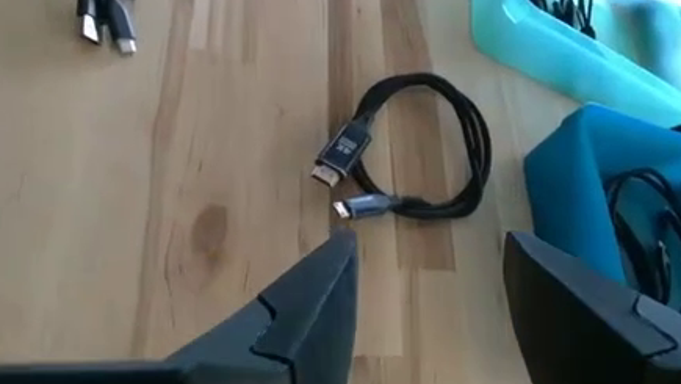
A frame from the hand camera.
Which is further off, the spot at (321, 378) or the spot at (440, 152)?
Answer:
the spot at (440, 152)
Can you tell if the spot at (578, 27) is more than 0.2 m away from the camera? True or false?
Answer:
true
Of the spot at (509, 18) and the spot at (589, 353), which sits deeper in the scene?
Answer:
the spot at (509, 18)
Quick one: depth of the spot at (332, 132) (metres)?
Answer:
approximately 0.320 m
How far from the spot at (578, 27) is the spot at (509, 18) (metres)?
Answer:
approximately 0.161 m
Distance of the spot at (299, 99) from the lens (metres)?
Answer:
approximately 0.318 m
